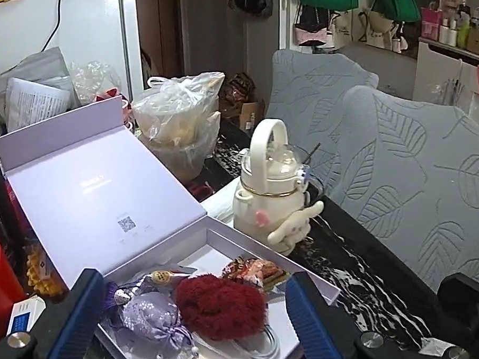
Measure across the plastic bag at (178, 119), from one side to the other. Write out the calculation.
Real size ≈ 12.6 cm
Edges: (177, 79), (180, 146)
Size in pixels = sqrt((180 - 177)^2 + (146 - 79)^2) = 67 px
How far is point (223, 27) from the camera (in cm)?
287.6
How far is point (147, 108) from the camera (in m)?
0.55
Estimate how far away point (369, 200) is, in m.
0.57
